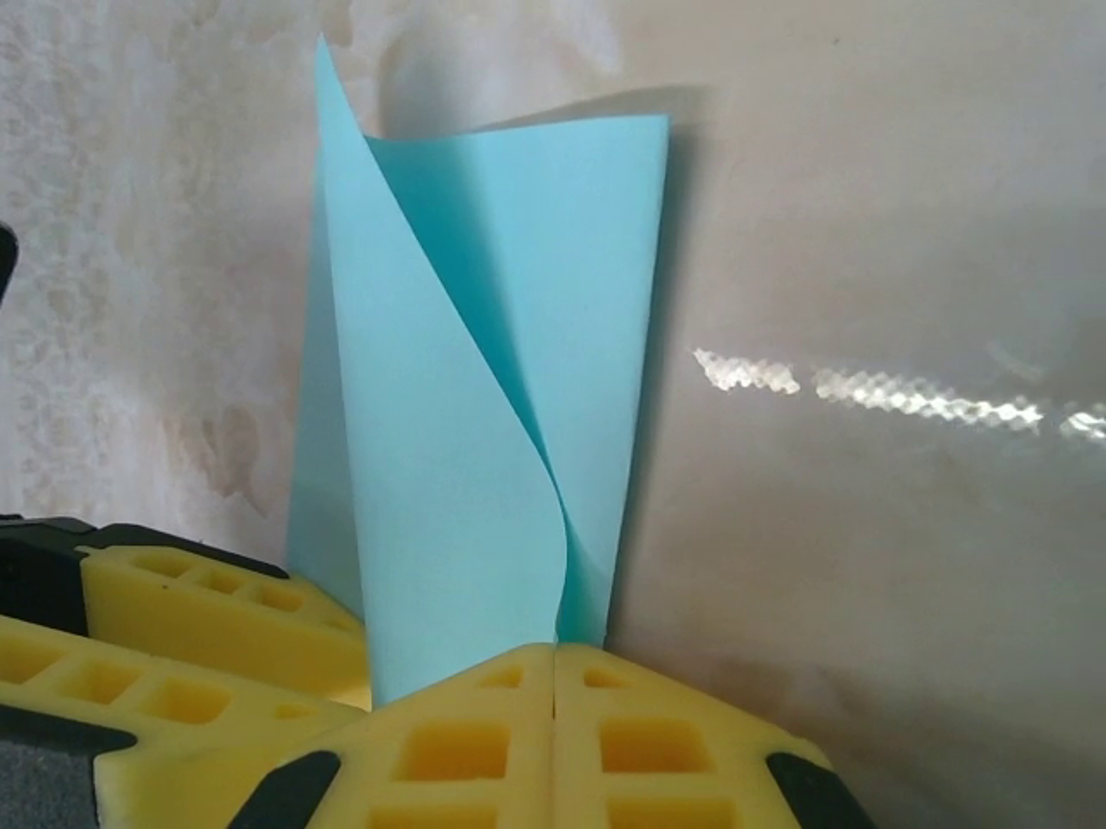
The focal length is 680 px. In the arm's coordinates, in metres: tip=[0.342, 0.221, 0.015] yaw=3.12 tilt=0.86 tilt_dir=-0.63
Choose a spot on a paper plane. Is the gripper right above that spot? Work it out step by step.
Paper plane: at (465, 448)
Spot straight below the gripper: (586, 666)
Offset right in the picture ≈ -0.014 m
Offset up in the picture ≈ 0.032 m
Picture right, in the arm's axes = (cos(yaw), sin(yaw)) = (cos(3.12), sin(3.12)) = (-1.000, 0.022)
Picture up, in the arm's axes = (-sin(yaw), cos(yaw)) = (-0.022, -1.000)
Move = offset right × picture right + offset up × picture up = -0.014 × (-1.000, 0.022) + 0.032 × (-0.022, -1.000) = (0.013, -0.032) m
Target = tip + move = (0.342, 0.221) + (0.013, -0.032) = (0.355, 0.189) m
Length of the move = √(0.013² + (-0.032)²) = 0.035 m
Lined up (within 0.02 m)? 0.035 ≥ 0.02, so no
